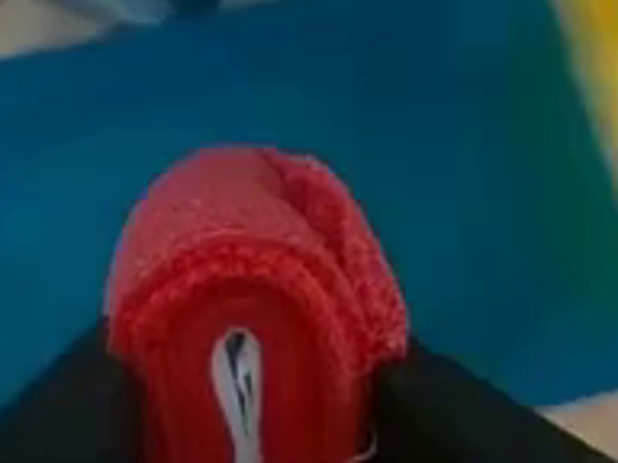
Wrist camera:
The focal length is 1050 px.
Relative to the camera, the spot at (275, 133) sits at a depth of 31.8 cm.
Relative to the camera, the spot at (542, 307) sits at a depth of 31.4 cm.
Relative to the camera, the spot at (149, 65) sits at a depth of 27.5 cm.
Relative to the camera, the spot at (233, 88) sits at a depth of 30.6 cm.
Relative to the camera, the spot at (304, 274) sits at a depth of 9.1 cm.
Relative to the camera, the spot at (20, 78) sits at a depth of 26.7 cm.
